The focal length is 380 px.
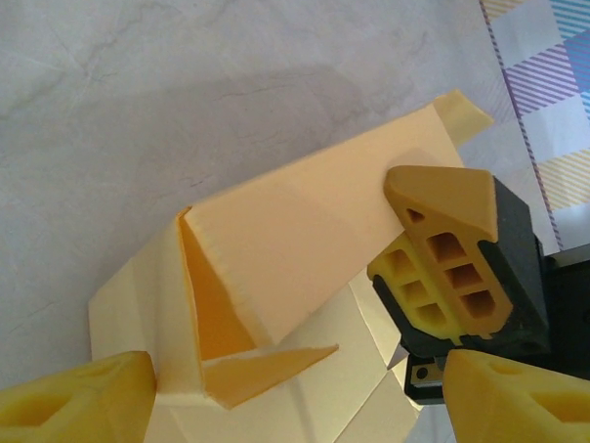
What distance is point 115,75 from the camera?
18.9 centimetres

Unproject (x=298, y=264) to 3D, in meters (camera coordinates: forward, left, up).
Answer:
(0.097, -0.001, -0.011)

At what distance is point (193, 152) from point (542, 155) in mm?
676

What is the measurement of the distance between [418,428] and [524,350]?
0.594ft

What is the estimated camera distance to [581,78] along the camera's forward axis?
610mm

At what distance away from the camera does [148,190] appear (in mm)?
187

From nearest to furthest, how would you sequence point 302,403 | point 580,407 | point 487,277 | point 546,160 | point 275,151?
point 580,407 → point 487,277 → point 302,403 → point 275,151 → point 546,160

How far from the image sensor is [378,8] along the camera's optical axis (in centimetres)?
38.6

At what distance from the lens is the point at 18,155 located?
15.4 cm

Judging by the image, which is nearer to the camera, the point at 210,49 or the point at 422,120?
the point at 422,120

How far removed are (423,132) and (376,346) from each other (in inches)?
6.46

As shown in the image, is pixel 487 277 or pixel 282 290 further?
pixel 487 277

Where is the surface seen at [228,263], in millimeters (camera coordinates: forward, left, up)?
(84, 15, -9)

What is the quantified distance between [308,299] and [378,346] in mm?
199

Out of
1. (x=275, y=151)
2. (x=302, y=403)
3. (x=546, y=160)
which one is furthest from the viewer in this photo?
(x=546, y=160)

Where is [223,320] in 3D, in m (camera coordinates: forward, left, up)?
(0.088, 0.016, -0.023)

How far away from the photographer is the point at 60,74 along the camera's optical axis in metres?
0.172

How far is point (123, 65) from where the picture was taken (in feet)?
0.634

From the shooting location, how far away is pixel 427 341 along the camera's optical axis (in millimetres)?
151

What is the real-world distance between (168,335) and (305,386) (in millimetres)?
151

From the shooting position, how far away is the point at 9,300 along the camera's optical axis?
0.142 metres

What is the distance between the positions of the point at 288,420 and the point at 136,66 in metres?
0.205
